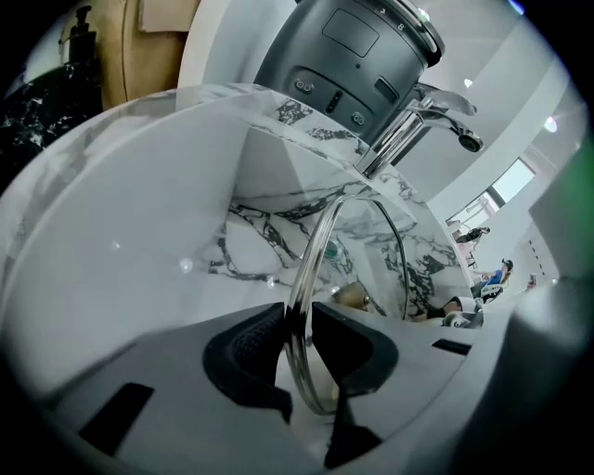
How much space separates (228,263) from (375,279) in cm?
30.1

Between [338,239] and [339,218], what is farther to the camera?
[338,239]

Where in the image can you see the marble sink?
(140,233)

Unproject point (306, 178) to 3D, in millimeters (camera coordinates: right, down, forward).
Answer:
(17, -84, 197)

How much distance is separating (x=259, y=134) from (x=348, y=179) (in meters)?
0.138

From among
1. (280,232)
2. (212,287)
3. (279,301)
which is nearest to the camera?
(212,287)

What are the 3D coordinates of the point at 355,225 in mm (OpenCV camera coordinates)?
(128, -21, 287)

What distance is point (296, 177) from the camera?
0.640 ft

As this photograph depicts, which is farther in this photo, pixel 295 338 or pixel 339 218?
pixel 339 218

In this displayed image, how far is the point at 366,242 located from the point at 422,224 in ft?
0.491

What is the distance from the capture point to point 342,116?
41.9 centimetres

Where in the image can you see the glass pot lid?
[364, 250]

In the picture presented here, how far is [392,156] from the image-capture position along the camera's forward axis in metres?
0.185

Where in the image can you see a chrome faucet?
[418, 116]

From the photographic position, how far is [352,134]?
0.205m

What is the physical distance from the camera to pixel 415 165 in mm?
415

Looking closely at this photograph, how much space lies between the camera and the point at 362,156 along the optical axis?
21.9cm

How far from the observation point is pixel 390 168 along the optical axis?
25.9 centimetres

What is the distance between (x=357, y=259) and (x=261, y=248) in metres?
0.213

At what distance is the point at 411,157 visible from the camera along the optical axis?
43.3cm
